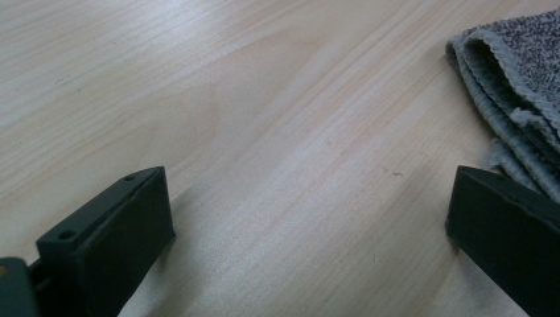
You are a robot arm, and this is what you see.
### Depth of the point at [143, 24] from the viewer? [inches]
6 inches.

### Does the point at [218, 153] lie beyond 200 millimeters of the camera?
No.

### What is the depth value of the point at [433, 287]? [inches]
4 inches.

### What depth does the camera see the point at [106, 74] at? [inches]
5 inches.

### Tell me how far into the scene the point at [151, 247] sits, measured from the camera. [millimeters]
75 millimeters.

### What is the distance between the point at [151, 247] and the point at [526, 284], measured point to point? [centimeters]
9 centimeters.

